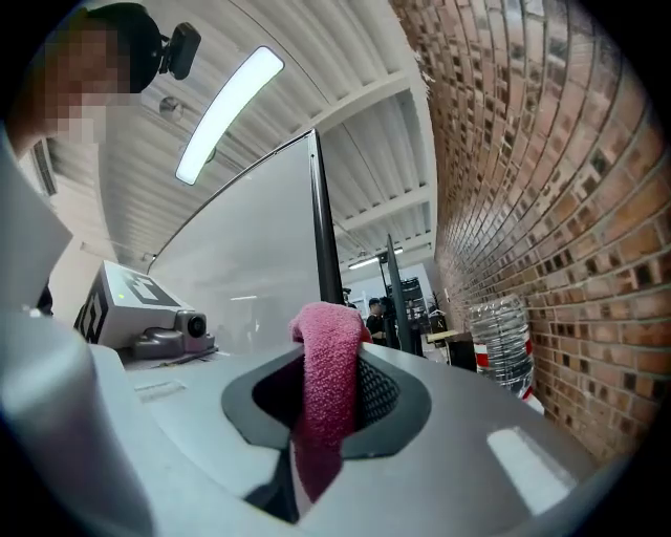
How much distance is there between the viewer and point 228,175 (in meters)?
1.376

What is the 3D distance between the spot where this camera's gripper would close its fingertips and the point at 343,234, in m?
2.319

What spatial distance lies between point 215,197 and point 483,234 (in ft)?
4.270

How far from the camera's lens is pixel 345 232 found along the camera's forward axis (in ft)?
7.579

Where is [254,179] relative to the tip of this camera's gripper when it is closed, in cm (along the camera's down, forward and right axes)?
(-22.9, 19.0, -16.5)

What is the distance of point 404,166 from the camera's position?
4.949 feet

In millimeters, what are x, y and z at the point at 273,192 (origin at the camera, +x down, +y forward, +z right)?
(-123, 256, -108)

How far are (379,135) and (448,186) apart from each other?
752mm

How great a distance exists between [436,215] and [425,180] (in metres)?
0.449

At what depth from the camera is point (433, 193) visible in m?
1.481

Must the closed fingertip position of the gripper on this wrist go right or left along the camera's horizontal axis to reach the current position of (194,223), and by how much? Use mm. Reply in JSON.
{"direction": "left", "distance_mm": 419}

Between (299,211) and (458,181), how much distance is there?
1.150 m

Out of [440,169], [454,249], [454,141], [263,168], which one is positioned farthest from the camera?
[454,249]

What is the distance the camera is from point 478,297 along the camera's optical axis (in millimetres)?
1104

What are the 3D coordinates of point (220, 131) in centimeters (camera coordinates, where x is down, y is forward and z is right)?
(-80.0, 68.0, -69.7)

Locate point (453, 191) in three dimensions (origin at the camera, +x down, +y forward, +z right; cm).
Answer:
(-53.4, 97.6, 88.1)

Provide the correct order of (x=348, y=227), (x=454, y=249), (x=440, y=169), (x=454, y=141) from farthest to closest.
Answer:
1. (x=348, y=227)
2. (x=454, y=249)
3. (x=440, y=169)
4. (x=454, y=141)

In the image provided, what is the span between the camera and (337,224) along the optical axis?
7.325ft

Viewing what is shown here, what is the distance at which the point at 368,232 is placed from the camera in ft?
8.414

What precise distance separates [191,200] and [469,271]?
3.179 metres

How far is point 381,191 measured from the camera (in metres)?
1.843

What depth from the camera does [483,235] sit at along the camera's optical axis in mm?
767

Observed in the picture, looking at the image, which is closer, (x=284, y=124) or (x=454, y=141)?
(x=454, y=141)

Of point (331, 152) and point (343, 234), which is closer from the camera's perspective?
point (331, 152)

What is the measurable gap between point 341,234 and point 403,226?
3.462 feet

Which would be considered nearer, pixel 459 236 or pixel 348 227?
pixel 459 236
